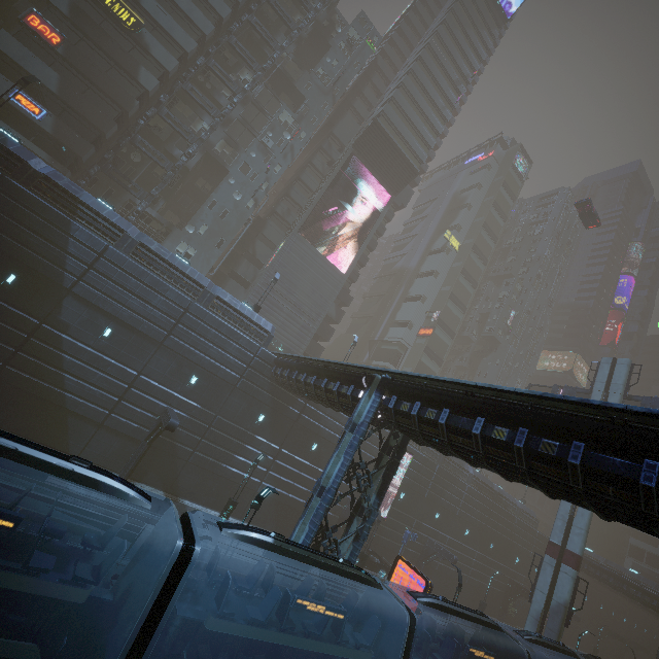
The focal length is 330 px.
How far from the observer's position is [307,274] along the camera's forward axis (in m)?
40.4

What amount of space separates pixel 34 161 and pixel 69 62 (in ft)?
49.7

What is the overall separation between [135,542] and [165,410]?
27.1 feet

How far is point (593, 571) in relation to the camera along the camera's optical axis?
42.4 meters

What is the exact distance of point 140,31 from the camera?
1188 inches

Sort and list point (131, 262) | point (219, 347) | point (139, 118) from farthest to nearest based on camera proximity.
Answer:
1. point (139, 118)
2. point (219, 347)
3. point (131, 262)

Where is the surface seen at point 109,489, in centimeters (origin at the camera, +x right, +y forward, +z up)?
(-483, 723, -352)

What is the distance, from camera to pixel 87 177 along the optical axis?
28.8 metres

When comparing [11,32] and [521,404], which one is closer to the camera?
[521,404]

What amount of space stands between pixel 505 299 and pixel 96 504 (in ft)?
243

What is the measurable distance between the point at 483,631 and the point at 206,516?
17249 millimetres

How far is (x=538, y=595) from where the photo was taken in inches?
976

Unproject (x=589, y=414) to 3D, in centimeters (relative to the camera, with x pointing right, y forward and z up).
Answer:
(679, 861, -222)

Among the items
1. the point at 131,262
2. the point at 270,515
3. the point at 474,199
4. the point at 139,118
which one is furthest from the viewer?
the point at 474,199

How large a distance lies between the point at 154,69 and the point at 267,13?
59.8 feet

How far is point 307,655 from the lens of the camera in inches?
447

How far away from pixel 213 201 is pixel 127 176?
819 cm

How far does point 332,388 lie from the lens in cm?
1803

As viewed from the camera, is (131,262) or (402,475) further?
(402,475)

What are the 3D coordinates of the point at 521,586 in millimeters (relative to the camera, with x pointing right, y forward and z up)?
(24005, 41188, -32113)

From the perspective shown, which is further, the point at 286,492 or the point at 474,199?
the point at 474,199

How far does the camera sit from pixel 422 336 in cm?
5966

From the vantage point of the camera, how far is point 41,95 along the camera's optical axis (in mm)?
26922
